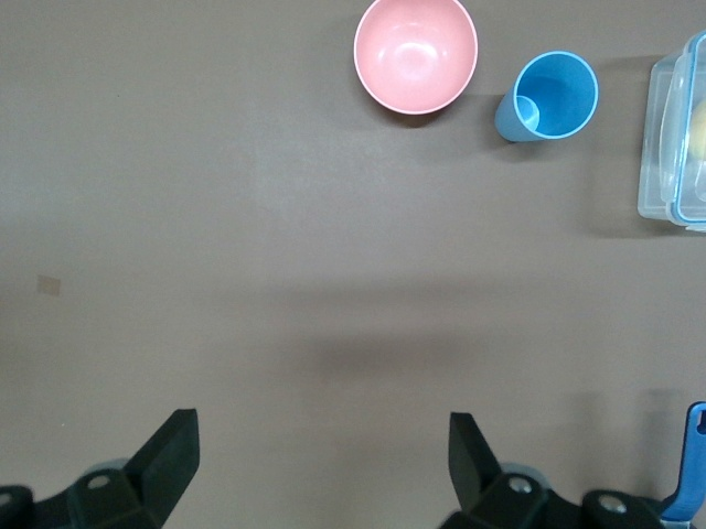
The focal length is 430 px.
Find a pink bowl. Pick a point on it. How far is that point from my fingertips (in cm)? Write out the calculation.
Where the fingertips would meet: pixel (327, 421), depth ≈ 16.4 cm
Pink bowl: pixel (415, 46), depth ≈ 49.9 cm
Ahead = object depth − fingertip depth = 49.9 − 16.4 = 33.5 cm
Right of the fingertips ≈ 8.1 cm
Down from the fingertips ≈ -31.8 cm
Total distance = √(ahead² + right² + down²) = √(33.5² + 8.1² + (-31.8)²) = 46.9 cm
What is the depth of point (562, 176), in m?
0.527
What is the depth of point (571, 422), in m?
0.565
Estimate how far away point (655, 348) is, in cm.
55.1
